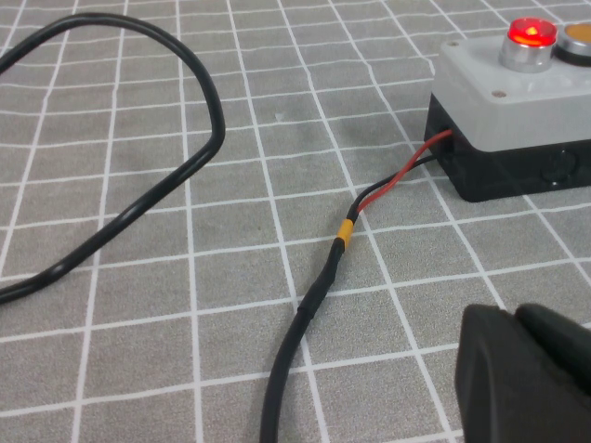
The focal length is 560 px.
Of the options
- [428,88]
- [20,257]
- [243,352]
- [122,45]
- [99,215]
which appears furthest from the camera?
[122,45]

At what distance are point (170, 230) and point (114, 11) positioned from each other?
32.6 centimetres

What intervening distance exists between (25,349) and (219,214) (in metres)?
0.120

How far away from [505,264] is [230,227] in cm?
14.6

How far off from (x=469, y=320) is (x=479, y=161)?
0.216 meters

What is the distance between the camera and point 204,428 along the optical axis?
0.226 m

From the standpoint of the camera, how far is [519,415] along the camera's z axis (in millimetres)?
78

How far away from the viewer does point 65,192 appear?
0.340 meters

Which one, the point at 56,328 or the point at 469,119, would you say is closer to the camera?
the point at 56,328

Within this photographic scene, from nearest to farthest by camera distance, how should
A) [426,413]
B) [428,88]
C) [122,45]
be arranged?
[426,413] → [428,88] → [122,45]

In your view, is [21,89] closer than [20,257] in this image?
No

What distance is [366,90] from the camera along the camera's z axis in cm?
42.2

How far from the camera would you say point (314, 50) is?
0.471 metres

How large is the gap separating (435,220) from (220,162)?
0.137 m

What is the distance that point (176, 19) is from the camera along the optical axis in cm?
52.1

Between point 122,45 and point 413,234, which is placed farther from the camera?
point 122,45

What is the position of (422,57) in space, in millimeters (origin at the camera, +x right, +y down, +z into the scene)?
(102, -133, 459)

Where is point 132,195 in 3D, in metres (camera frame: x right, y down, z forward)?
(-0.097, -0.016, 0.337)

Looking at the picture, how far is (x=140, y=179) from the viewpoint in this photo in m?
0.348

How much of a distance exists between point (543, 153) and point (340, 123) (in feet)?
0.439

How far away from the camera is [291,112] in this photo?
0.400 metres

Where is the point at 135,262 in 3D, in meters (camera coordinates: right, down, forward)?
(-0.084, 0.021, 0.295)

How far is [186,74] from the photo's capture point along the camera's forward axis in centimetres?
44.6
